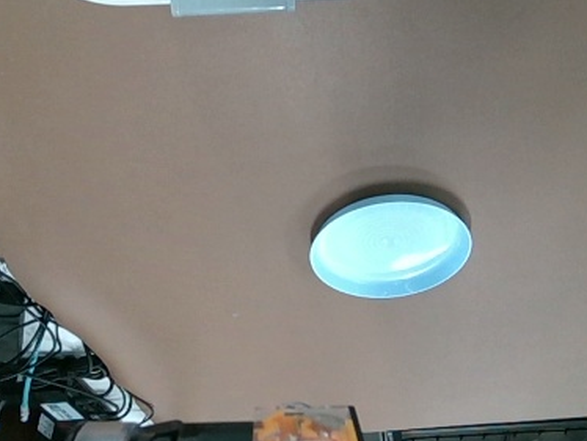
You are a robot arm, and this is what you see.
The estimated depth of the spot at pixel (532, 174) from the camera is 63.0 centimetres.
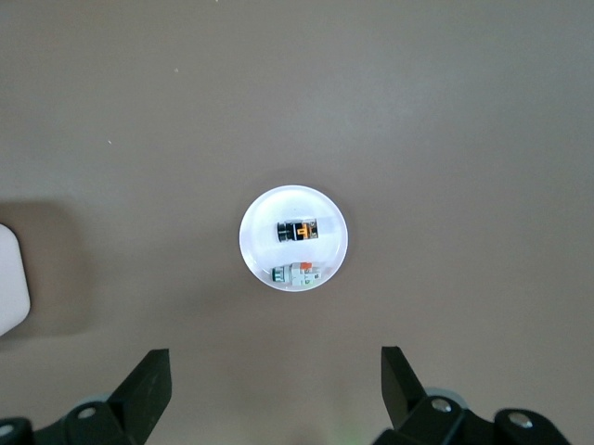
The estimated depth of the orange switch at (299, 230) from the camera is 59.1 centimetres.
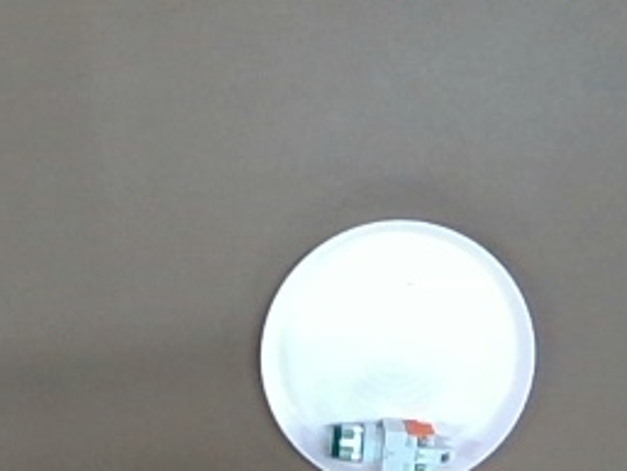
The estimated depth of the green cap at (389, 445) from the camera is 61.6 centimetres.
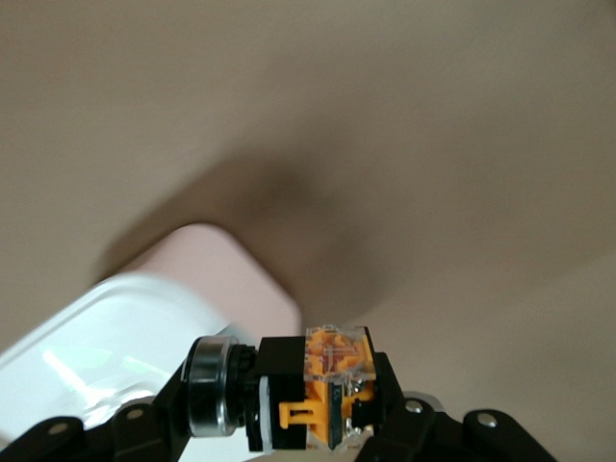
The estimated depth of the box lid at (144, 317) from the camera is 28.2 centimetres.
